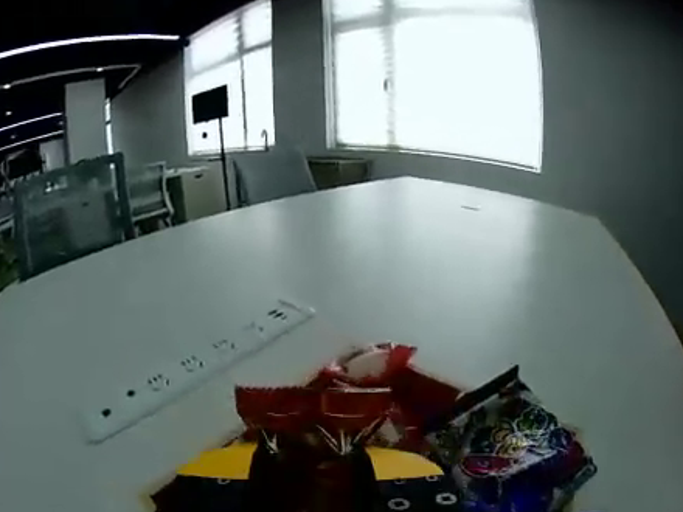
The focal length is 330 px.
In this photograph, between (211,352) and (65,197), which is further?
(65,197)

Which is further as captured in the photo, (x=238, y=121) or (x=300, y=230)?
(x=238, y=121)

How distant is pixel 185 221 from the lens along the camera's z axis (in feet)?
9.368

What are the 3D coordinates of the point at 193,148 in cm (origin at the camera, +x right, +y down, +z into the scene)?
(-185.4, -144.4, 374.2)

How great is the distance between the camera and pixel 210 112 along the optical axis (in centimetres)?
293.5

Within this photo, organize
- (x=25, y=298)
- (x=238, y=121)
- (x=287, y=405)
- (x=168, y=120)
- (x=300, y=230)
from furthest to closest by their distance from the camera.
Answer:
(x=168, y=120) > (x=238, y=121) > (x=300, y=230) > (x=25, y=298) > (x=287, y=405)

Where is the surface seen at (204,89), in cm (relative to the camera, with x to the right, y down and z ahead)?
(-159.6, -210.6, 337.6)

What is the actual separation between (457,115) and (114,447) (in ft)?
8.008

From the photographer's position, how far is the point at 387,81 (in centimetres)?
226.5

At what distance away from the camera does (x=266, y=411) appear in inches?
4.26

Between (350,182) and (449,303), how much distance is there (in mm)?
2066

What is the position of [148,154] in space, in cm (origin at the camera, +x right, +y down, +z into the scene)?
(-304.9, -175.4, 444.7)

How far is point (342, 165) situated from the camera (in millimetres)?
2308

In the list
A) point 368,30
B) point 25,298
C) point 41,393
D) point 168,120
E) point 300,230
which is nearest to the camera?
point 41,393

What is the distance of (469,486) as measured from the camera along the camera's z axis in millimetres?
126

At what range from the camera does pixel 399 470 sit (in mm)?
81

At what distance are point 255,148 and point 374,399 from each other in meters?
3.443

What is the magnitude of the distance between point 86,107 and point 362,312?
5.376 meters

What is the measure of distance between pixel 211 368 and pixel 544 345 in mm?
383

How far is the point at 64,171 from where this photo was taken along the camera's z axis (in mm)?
757

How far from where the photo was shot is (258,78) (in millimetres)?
2922

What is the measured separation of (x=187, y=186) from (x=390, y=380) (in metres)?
3.073

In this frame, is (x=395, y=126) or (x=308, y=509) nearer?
(x=308, y=509)
